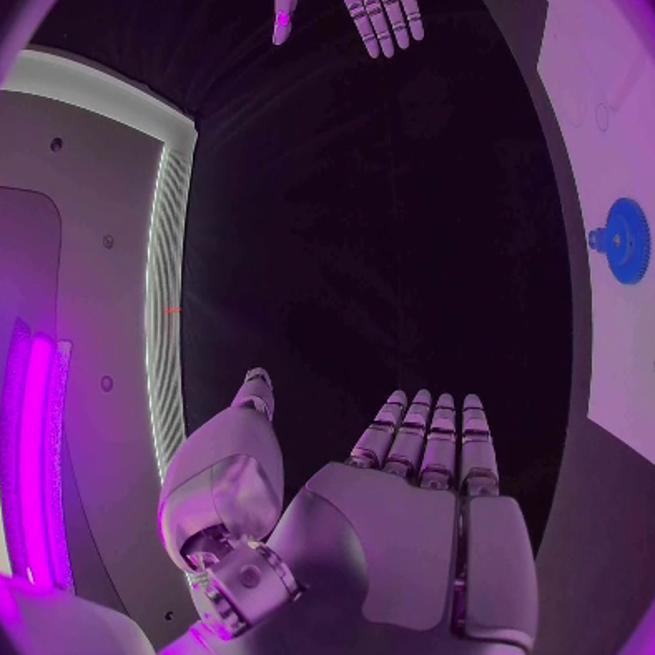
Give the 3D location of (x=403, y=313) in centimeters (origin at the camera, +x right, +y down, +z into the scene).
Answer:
(22.3, -3.5, 64.3)

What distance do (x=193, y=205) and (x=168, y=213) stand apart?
0.181 meters

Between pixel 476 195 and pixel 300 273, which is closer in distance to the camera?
pixel 476 195

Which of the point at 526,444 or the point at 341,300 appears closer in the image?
the point at 526,444

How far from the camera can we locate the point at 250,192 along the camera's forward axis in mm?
1018

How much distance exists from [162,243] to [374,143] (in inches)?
53.05

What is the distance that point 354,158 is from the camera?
0.729m

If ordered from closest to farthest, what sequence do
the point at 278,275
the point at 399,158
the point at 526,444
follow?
1. the point at 526,444
2. the point at 399,158
3. the point at 278,275

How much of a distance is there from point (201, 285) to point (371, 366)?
1.059 metres

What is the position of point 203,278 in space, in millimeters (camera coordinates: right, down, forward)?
(-726, -232, 1200)

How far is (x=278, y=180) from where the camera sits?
92.1cm

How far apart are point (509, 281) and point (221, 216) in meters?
1.325

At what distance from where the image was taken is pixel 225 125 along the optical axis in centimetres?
117.2

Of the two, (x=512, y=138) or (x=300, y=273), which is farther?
(x=300, y=273)

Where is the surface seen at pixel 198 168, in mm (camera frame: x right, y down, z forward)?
(-927, -910, 1320)

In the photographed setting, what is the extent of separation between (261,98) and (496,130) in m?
1.167

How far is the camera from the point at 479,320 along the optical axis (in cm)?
52.8

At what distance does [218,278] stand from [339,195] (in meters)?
0.743

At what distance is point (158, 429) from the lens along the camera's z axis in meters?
1.116

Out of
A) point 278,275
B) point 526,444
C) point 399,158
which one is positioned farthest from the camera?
point 278,275

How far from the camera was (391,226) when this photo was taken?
66.2 centimetres

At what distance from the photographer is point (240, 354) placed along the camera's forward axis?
1022 mm

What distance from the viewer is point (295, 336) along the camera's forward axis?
85.0cm
